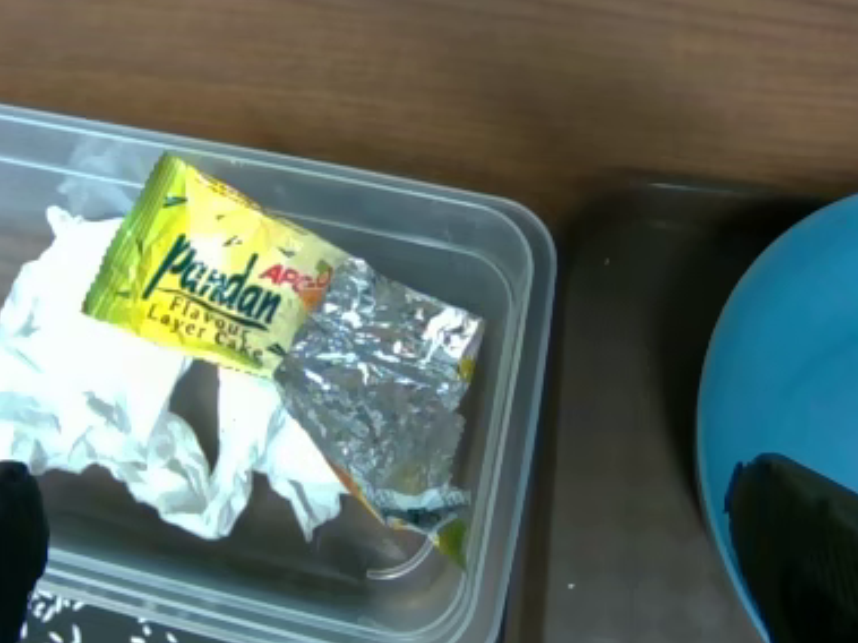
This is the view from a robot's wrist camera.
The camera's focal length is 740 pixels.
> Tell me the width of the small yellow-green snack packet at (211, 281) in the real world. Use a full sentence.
The small yellow-green snack packet at (211, 281) is roughly 2.5 inches across.
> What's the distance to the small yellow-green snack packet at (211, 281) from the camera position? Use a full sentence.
The small yellow-green snack packet at (211, 281) is at a depth of 9.5 inches.
